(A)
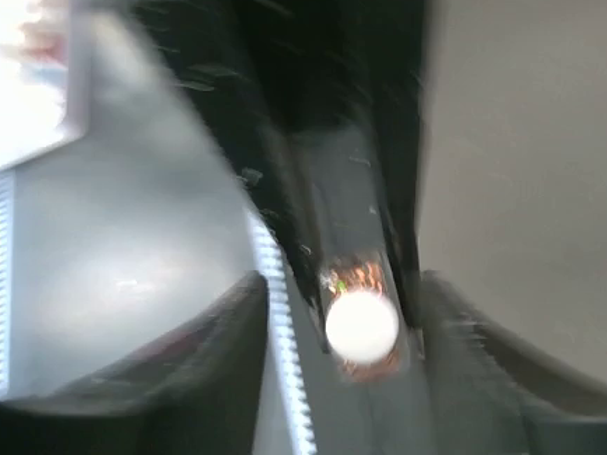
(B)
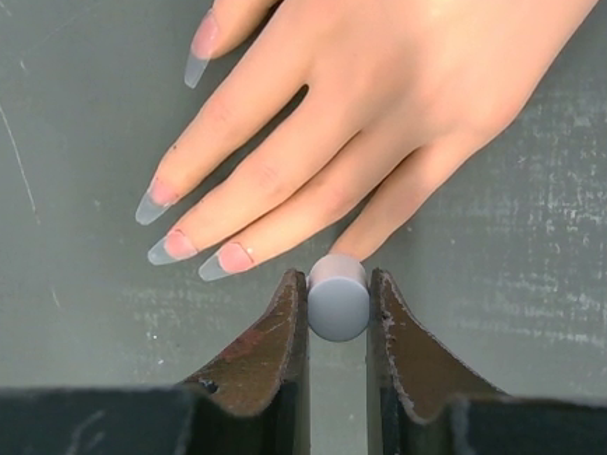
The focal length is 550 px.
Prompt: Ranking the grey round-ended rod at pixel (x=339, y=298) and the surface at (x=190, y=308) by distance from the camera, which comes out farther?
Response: That's the surface at (x=190, y=308).

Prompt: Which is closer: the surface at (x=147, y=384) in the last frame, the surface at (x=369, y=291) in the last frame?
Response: The surface at (x=369, y=291) in the last frame is closest.

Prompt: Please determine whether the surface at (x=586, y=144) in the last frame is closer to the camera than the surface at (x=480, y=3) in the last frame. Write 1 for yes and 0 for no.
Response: 0

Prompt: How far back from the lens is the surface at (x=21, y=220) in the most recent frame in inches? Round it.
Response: The camera is 8 inches from the surface at (x=21, y=220) in the most recent frame.

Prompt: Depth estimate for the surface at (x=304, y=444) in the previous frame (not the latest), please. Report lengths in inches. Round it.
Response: About 18 inches from the camera.

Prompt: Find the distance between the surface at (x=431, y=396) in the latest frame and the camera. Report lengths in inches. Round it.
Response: 3 inches from the camera.

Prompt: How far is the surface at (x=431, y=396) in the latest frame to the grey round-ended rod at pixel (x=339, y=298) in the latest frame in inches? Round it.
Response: About 2 inches, straight-line.

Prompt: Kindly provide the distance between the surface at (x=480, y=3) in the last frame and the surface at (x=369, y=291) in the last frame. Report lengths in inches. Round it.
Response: It comes to 3 inches.

